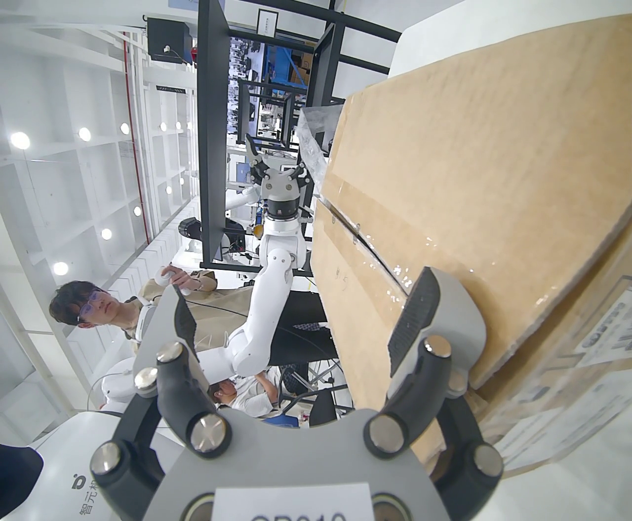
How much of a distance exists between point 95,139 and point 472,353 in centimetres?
548.2

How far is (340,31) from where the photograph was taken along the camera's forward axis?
0.583 metres

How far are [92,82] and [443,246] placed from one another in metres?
5.557

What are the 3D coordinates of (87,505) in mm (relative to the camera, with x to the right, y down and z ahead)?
(-294, 325, 286)

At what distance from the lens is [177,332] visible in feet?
0.286

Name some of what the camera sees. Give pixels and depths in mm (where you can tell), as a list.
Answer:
- small pen scrawl [338, 272]: 248 mm
- white printed label [605, 340]

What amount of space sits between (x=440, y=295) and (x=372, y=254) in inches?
3.84

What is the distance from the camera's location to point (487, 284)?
3.37 inches

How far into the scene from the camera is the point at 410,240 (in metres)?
0.132

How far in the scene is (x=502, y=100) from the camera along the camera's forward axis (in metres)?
0.083

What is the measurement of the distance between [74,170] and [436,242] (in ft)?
16.979

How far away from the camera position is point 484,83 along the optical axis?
0.092 metres

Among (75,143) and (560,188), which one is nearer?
(560,188)

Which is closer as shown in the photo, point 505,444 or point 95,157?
point 505,444

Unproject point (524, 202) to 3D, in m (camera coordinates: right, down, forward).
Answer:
(0.072, -0.021, 0.074)

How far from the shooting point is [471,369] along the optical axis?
86 millimetres

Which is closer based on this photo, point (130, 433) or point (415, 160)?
point (130, 433)

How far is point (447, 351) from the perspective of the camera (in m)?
0.069
